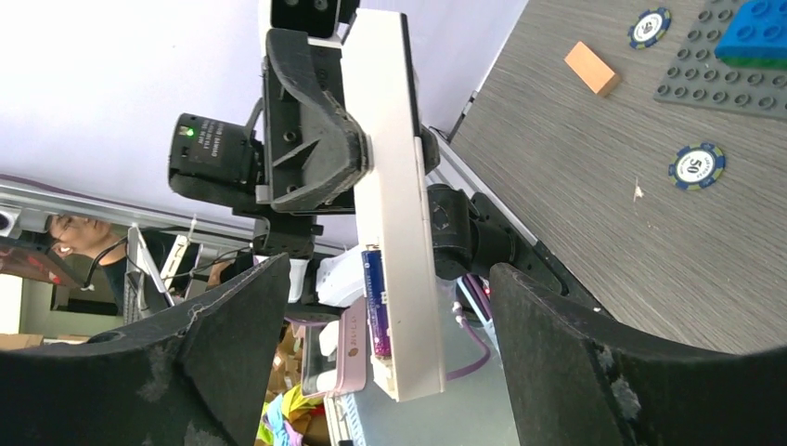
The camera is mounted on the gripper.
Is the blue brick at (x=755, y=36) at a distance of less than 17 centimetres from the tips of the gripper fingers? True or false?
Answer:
False
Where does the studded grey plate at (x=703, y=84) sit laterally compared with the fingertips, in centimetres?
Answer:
Right by 25.8 centimetres
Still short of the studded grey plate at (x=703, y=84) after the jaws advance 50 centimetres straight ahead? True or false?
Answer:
False
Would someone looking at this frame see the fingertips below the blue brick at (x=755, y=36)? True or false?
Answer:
True
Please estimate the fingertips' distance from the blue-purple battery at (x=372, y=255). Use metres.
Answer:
0.012 metres
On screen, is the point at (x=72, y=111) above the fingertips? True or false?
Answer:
True
